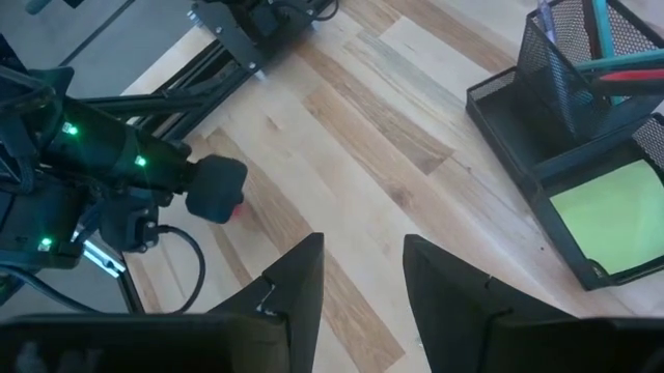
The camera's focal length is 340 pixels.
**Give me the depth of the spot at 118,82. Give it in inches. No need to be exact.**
81 in.

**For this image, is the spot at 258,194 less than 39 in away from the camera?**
Yes.

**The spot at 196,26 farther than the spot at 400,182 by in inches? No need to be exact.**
8 in.

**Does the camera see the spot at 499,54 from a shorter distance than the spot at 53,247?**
No.

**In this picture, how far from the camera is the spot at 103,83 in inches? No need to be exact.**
83 in.

